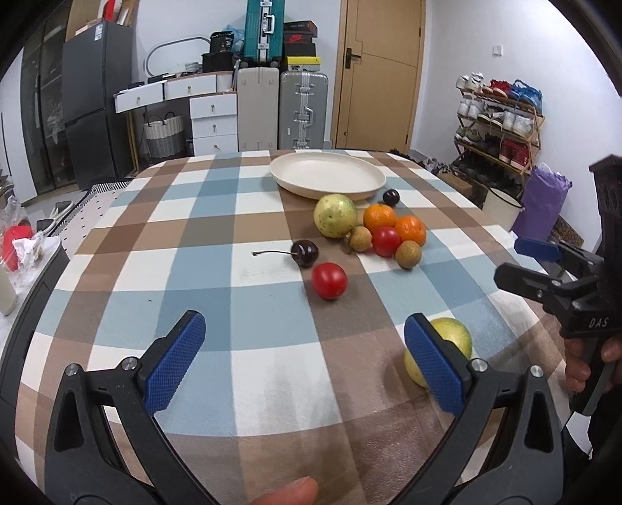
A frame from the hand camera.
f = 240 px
1. Does the dark cherry at <391, 197> lie closer to the camera than the stemmed cherry at <304, 253>, or farther from it?
farther
2. Is the stemmed cherry at <304, 253> at a larger or smaller distance from the camera than the empty cream plate at <327, 175>? Say farther or closer.
closer
3. Which is true of the green guava compared with the empty cream plate at <327, 175>: it is farther from the camera, or it is closer to the camera?
closer
4. Fingers open to 10 cm. Is the green guava narrow enough for them?
Yes
5. Up or down in the image: which way must the stemmed cherry at <304, 253> move to reach the empty cream plate at <327, 175>?
up
